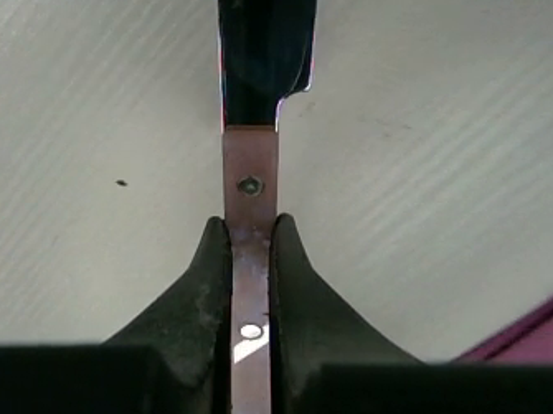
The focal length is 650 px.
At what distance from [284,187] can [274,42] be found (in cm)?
7.1

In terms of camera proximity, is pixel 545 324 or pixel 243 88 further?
pixel 545 324

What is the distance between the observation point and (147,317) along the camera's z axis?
0.09 m

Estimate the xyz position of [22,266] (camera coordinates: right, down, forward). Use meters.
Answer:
(-0.077, 0.018, 0.197)

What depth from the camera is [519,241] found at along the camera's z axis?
0.21 meters

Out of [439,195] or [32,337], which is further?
[32,337]

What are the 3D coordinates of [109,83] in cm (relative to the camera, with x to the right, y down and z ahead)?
(-4.3, -3.2, 16.2)

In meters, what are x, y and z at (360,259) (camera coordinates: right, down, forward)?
(0.026, 0.016, 0.207)

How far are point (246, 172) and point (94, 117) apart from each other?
2.12 inches

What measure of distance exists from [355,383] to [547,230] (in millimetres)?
190

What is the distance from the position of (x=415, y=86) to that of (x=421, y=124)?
12mm

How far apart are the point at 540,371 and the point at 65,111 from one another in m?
0.15

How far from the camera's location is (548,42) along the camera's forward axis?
0.546ft

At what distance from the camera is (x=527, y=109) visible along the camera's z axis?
0.586 feet

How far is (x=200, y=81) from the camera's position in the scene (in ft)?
0.54

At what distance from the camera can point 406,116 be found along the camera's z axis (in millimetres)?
176

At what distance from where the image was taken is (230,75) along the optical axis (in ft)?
0.41

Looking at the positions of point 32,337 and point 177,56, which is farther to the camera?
point 32,337

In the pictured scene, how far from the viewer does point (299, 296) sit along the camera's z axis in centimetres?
9.6

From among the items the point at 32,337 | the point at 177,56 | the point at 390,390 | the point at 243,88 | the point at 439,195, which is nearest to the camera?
the point at 390,390

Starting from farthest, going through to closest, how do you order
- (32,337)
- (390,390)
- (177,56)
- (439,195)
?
(32,337)
(439,195)
(177,56)
(390,390)

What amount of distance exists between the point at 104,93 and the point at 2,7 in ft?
0.10

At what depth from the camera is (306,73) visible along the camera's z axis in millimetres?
127
